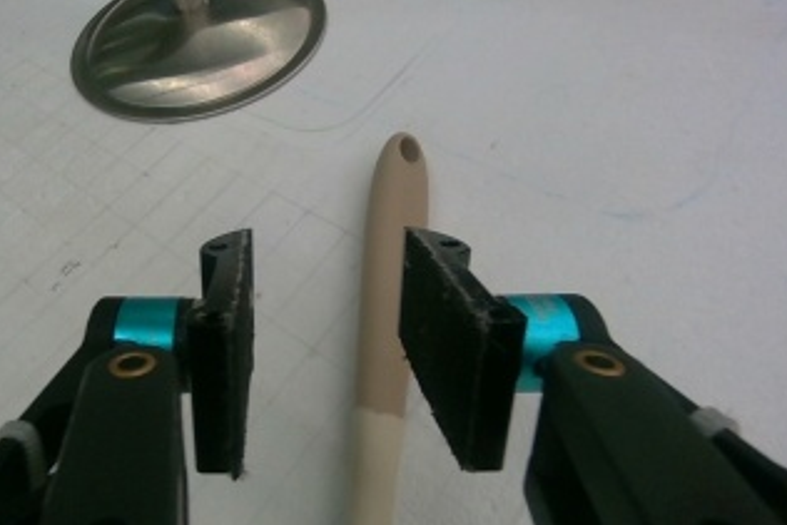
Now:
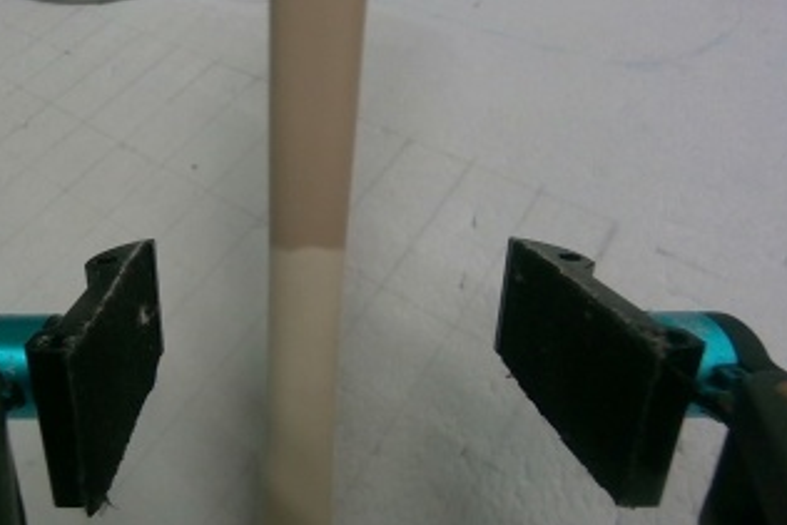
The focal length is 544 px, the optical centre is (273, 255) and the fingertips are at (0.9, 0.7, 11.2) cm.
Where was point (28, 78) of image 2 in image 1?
[114, 198]
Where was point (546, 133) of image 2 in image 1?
[545, 280]
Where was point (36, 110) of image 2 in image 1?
[123, 232]
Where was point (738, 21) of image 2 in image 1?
[713, 176]
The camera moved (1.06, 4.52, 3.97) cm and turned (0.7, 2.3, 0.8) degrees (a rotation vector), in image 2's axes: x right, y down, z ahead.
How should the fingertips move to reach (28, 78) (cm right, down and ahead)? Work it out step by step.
In image 1: (114, 198)
Lens distortion: small
Corrected for the turn = (114, 198) rotated by (-0.7, -2.3, -0.8) degrees = (89, 206)
Shift in y = 206 - 78 = 128 px
Pixels from centre = 206 - 255 = -49 px
Depth = (focal length * move down - pixels from centre * move ahead) / shift = (544 * 4.52 - (-49) * 3.97) / 128 = (2458.88 - (-194.53)) / 128 = 2653.41 / 128 = 20.7 cm
Right of the camera = (x - centre x) * depth / focal length = (28 - 273) * 20.7 / 544 = -9.3 cm
Down from the camera = (y - centre y) * depth / focal length = (78 - 255) * 20.7 / 544 = -6.7 cm
Offset = (right, down, depth) - fingertips = (-9.3, -6.7, 20.7) - (0.9, 0.7, 11.2) = (-10.2, -7.4, 9.5) cm
If I closed now, would that point be between the fingertips? no
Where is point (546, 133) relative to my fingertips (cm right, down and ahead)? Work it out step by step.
In image 1: (545, 280)
Lens distortion: small
Corrected for the turn = (545, 280) rotated by (-0.7, -2.3, -0.8) degrees = (519, 283)
Shift in y = 283 - 133 = 150 px
Pixels from centre = 283 - 255 = 28 px
Depth = (focal length * move down - pixels from centre * move ahead) / shift = (544 * 4.52 - 28 * 3.97) / 150 = (2458.88 - 111.16) / 150 = 2347.72 / 150 = 15.7 cm
Right of the camera = (x - centre x) * depth / focal length = (546 - 273) * 15.7 / 544 = 7.9 cm
Down from the camera = (y - centre y) * depth / focal length = (133 - 255) * 15.7 / 544 = -3.5 cm
Offset = (right, down, depth) - fingertips = (7.9, -3.5, 15.7) - (0.9, 0.7, 11.2) = (7.0, -4.2, 4.5) cm
If I closed now, would that point be between the fingertips? no
